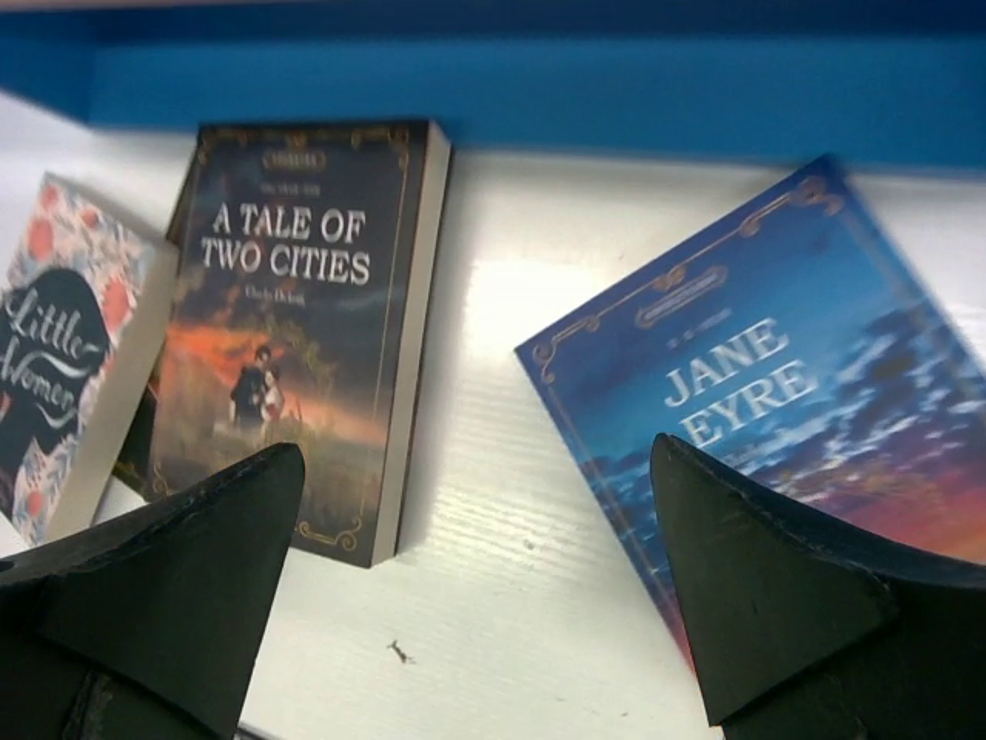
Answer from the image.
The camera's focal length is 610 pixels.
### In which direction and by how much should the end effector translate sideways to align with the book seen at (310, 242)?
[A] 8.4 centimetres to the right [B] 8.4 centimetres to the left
B

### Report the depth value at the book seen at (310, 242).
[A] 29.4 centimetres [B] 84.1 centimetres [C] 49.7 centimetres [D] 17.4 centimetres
A

